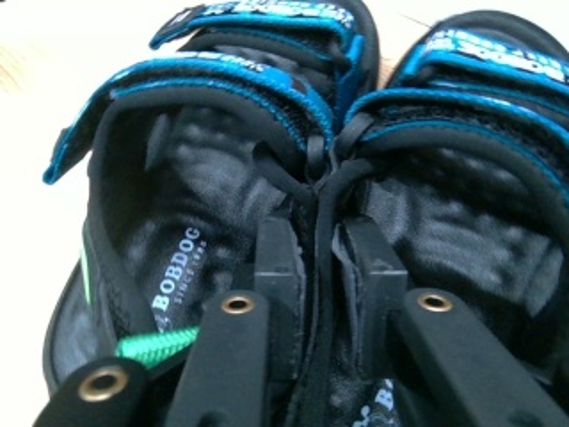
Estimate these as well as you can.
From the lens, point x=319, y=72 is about 12.5 cm away.
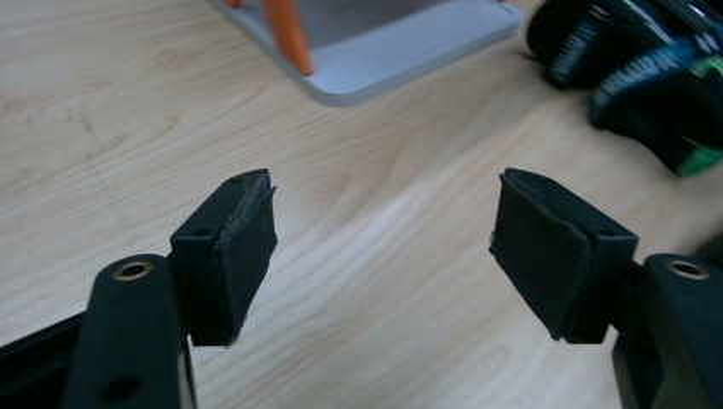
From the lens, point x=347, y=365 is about 16.3 cm away.
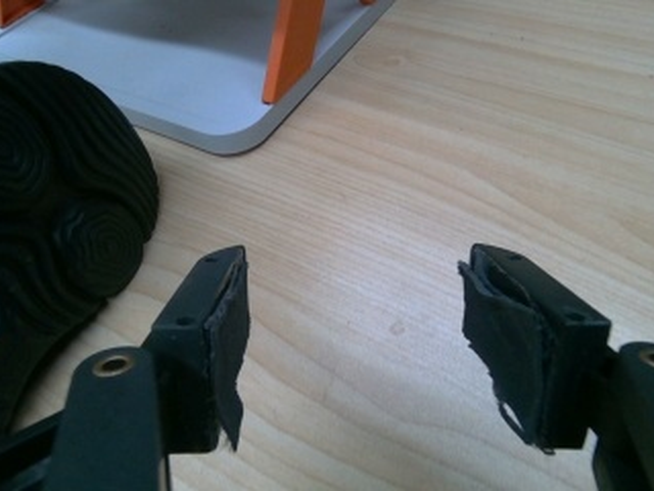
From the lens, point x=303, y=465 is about 14.1 cm away.
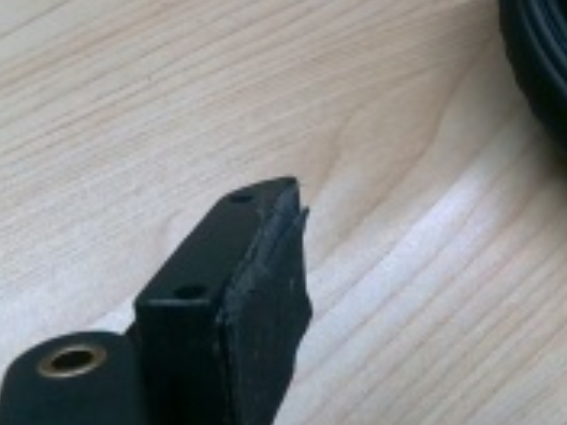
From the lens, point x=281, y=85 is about 20.8 cm away.
